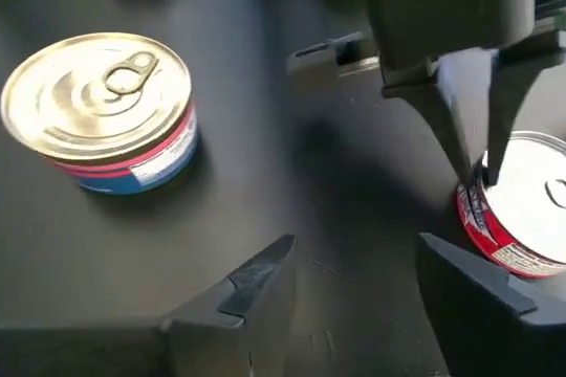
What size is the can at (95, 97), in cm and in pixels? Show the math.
True size: about 8.8 cm
Edge pixels: (86, 34), (110, 193)
Size in the image = sqrt((110 - 86)^2 + (193 - 34)^2) = 161 px
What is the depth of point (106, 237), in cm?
18.1
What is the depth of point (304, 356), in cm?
16.7
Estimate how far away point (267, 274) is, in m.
0.074
